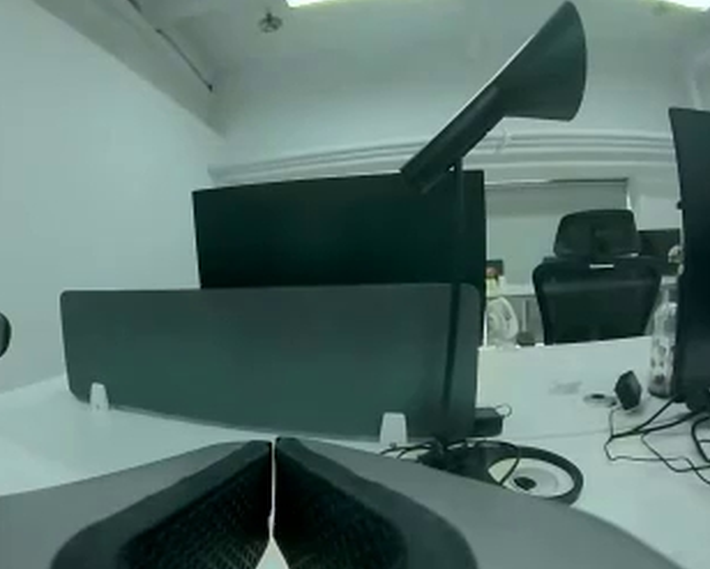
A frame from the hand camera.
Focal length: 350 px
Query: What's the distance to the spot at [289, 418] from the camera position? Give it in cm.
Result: Approximately 55.5cm.
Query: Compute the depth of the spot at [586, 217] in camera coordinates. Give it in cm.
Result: 129.1cm or so.
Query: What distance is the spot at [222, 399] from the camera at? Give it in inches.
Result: Roughly 22.1in.
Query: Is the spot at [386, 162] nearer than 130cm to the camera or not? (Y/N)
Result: N
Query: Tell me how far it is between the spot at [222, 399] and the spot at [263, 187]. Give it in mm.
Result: Close to 424mm.
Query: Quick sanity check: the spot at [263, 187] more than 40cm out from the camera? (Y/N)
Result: Y
